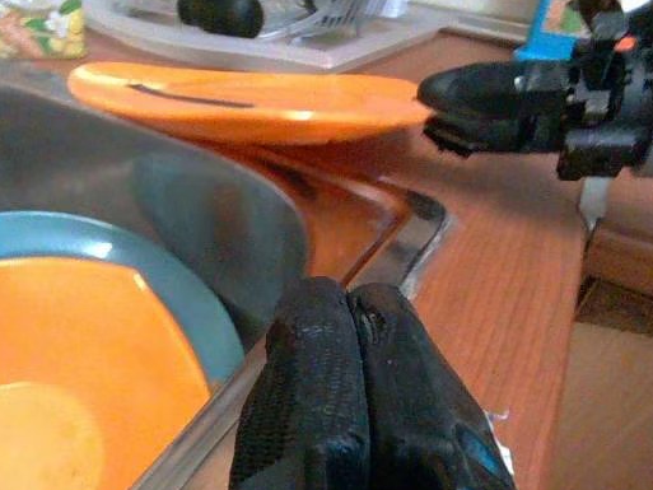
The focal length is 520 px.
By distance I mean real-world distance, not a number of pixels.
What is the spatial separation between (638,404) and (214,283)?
316 millimetres

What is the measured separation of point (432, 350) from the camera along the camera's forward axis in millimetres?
75

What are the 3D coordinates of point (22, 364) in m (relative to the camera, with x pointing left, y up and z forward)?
(0.165, -0.065, 0.266)

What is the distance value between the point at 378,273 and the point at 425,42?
556mm

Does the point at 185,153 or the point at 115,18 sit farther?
the point at 115,18

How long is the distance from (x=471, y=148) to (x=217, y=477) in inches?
8.96

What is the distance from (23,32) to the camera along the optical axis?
406 mm

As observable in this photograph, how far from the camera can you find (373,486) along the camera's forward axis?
60mm

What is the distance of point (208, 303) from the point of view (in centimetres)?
31.5

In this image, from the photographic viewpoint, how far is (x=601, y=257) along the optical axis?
313 millimetres

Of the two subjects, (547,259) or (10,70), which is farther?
(10,70)

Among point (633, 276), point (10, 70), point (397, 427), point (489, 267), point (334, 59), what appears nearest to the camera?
point (397, 427)

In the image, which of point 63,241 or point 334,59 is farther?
point 334,59

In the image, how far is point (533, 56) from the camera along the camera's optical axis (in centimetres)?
66.5

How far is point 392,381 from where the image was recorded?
2.63 inches

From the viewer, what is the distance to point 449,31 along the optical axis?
76.8 cm

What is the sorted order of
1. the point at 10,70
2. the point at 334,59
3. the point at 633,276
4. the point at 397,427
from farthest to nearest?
the point at 334,59, the point at 10,70, the point at 633,276, the point at 397,427

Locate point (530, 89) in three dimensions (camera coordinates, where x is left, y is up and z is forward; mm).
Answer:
(-97, 74, 252)

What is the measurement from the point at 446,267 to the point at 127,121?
0.731ft

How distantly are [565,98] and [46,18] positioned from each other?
1.295 ft

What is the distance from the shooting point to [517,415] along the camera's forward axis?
17.3cm

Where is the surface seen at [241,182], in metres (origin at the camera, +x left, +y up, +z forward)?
(0.050, 0.036, 0.298)

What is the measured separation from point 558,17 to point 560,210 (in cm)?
44.9
